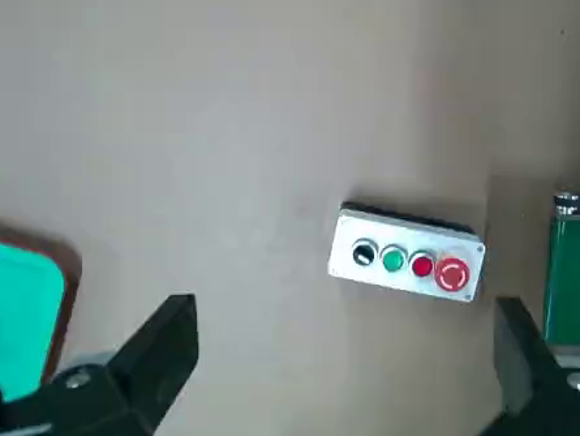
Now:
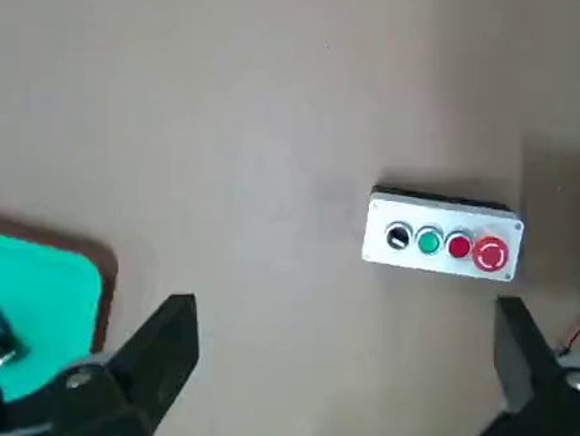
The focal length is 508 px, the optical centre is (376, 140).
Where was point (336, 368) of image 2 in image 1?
[296, 381]
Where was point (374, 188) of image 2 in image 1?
[344, 205]
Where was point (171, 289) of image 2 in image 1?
[135, 294]
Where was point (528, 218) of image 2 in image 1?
[490, 242]
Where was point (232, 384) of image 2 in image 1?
[191, 393]
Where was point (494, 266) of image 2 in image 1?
[455, 287]
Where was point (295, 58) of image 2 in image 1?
[274, 73]
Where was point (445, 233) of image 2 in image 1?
[409, 252]
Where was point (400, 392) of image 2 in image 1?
[358, 407]
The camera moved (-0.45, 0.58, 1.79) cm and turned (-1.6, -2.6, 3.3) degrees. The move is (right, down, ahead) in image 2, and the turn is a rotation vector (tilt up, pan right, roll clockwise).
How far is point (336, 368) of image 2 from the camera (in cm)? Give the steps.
In image 1: (296, 381)
Lens distortion: small
With the camera's turn undone = (296, 381) rotated by (1.6, 2.6, -3.3) degrees = (334, 366)
Shift in x = 334 - 336 = -2 px, too small to triangulate
Depth by eye ≈ 64.8 cm
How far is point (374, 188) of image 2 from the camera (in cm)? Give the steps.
In image 1: (344, 205)
Lens distortion: small
With the camera's turn undone = (344, 205) rotated by (1.6, 2.6, -3.3) degrees = (371, 192)
Shift in y = 192 - 188 = 4 px, too small to triangulate
Depth by eye ≈ 61.4 cm
